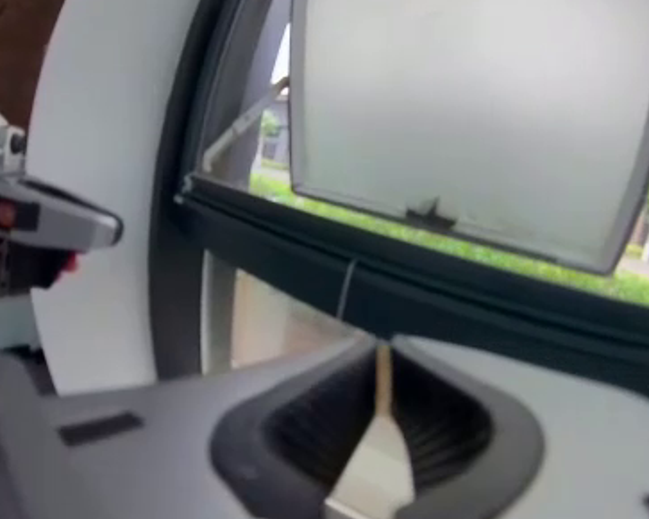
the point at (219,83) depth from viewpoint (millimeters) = 461
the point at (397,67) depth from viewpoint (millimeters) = 458
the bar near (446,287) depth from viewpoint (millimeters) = 261
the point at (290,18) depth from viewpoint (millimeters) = 492
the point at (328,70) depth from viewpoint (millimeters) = 557
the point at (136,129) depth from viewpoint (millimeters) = 445
